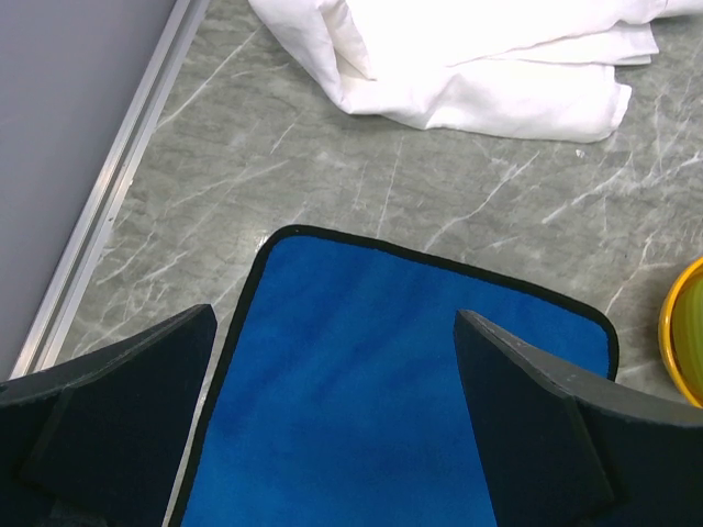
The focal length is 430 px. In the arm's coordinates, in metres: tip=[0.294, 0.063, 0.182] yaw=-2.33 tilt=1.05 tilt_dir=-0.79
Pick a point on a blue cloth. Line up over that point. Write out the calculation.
Blue cloth: pixel (341, 427)
Going straight down, the gripper lands at: (331, 329)
Offset right in the picture ≈ 0.009 m
Offset up in the picture ≈ -0.069 m
Picture right, in the arm's axes = (cos(yaw), sin(yaw)) = (cos(-2.33), sin(-2.33)) = (-0.688, -0.725)
Picture up, in the arm's axes = (-sin(yaw), cos(yaw)) = (0.725, -0.688)
Move = offset right × picture right + offset up × picture up = 0.009 × (-0.688, -0.725) + (-0.069) × (0.725, -0.688) = (-0.056, 0.041) m
Goal = tip + move = (0.294, 0.063) + (-0.056, 0.041) = (0.238, 0.104) m
Distance to move = √((-0.056)² + 0.041²) = 0.069 m
Lined up already (within 0.02 m)? 0.069 ≥ 0.02, so no
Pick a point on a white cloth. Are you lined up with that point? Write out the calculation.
White cloth: pixel (509, 68)
Going straight down, the gripper lands at: (331, 329)
Offset right in the picture ≈ 0.134 m
Offset up in the picture ≈ 0.203 m
Picture right, in the arm's axes = (cos(yaw), sin(yaw)) = (cos(-2.33), sin(-2.33)) = (-0.688, -0.725)
Picture up, in the arm's axes = (-sin(yaw), cos(yaw)) = (0.725, -0.688)
Move = offset right × picture right + offset up × picture up = 0.134 × (-0.688, -0.725) + 0.203 × (0.725, -0.688) = (0.055, -0.237) m
Goal = tip + move = (0.294, 0.063) + (0.055, -0.237) = (0.349, -0.174) m
Distance to move = √(0.055² + (-0.237)²) = 0.243 m
Lined up (within 0.02 m)? 0.243 ≥ 0.02, so no
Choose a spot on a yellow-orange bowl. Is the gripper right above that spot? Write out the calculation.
Yellow-orange bowl: pixel (694, 269)
Going straight down, the gripper lands at: (331, 329)
Offset right in the picture ≈ 0.239 m
Offset up in the picture ≈ 0.042 m
Picture right, in the arm's axes = (cos(yaw), sin(yaw)) = (cos(-2.33), sin(-2.33)) = (-0.688, -0.725)
Picture up, in the arm's axes = (-sin(yaw), cos(yaw)) = (0.725, -0.688)
Move = offset right × picture right + offset up × picture up = 0.239 × (-0.688, -0.725) + 0.042 × (0.725, -0.688) = (-0.134, -0.202) m
Goal = tip + move = (0.294, 0.063) + (-0.134, -0.202) = (0.160, -0.139) m
Distance to move = √((-0.134)² + (-0.202)²) = 0.242 m
Lined up (within 0.02 m)? 0.242 ≥ 0.02, so no
